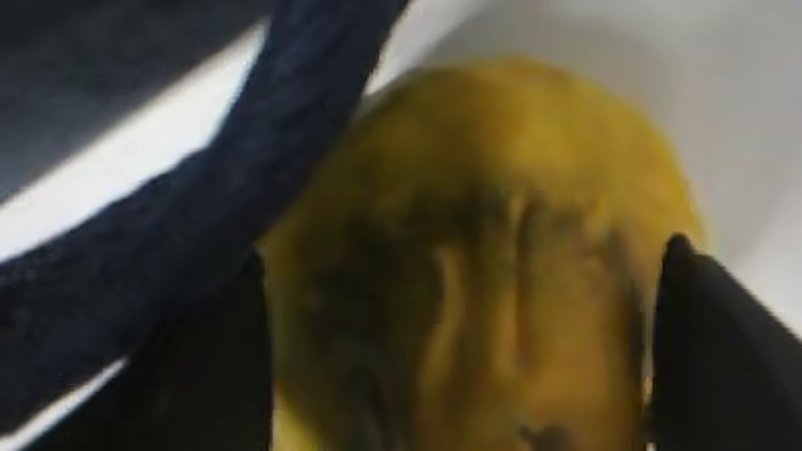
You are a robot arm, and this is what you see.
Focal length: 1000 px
Tell me how to nudge the arm so it's aiming right at the pear at [466, 314]. Measure in inches. Reply in plain English.
The planar move that aligns the end effector with the pear at [466, 314] is 0.0 in to the right and 0.3 in up.
